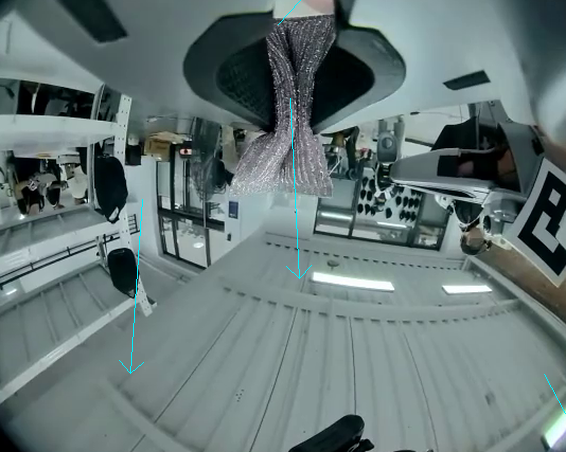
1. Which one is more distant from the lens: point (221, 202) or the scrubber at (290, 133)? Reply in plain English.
Of point (221, 202) and the scrubber at (290, 133), the camera is farther from point (221, 202).
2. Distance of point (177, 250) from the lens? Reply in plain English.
In this image, the depth of point (177, 250) is roughly 5.21 m.
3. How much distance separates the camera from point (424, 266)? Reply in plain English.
The depth of point (424, 266) is 3.04 m.
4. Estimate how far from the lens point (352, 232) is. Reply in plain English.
Relative to the camera, point (352, 232) sits at a depth of 3.63 m.
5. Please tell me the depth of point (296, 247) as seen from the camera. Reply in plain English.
Relative to the camera, point (296, 247) sits at a depth of 3.76 m.
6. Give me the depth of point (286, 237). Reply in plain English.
In camera coordinates, point (286, 237) has a depth of 3.75 m.
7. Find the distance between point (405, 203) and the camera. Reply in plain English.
Relative to the camera, point (405, 203) sits at a depth of 3.10 m.
